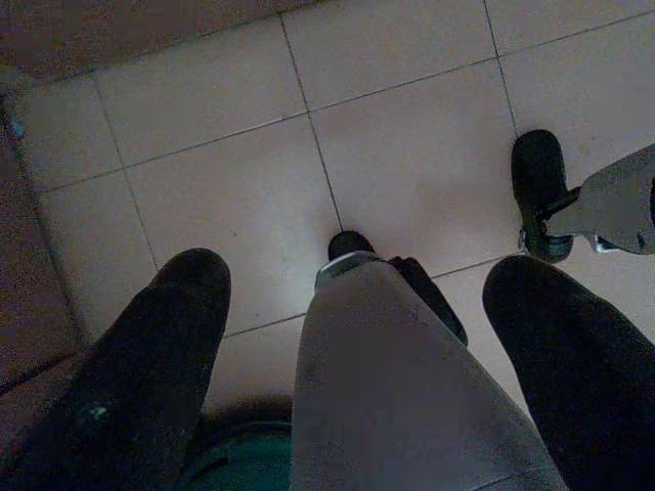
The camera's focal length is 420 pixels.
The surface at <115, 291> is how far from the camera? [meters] roughly 0.633 meters
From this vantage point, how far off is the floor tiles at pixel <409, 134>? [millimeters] roughly 603 millimeters
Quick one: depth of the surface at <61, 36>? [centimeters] roughly 46.5 centimeters
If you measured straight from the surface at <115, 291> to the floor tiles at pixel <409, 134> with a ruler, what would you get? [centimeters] roughly 50.5 centimeters
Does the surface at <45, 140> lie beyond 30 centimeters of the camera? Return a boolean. true
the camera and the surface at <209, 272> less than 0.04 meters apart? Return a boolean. false
